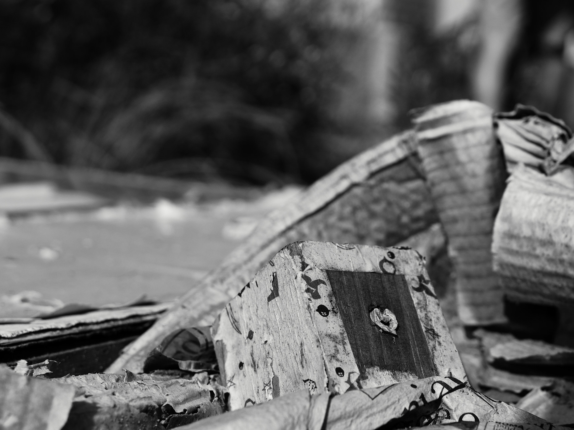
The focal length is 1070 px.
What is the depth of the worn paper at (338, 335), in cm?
46.4
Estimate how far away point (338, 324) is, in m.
0.43
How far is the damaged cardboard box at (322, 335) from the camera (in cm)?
46.4
